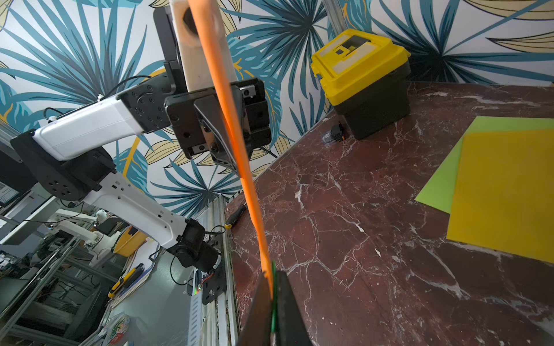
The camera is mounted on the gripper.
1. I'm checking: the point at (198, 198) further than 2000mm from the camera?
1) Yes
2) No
2
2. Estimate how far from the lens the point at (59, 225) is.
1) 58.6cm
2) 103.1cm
2
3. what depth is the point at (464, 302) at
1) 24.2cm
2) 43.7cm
1
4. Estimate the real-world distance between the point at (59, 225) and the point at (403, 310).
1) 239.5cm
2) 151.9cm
2
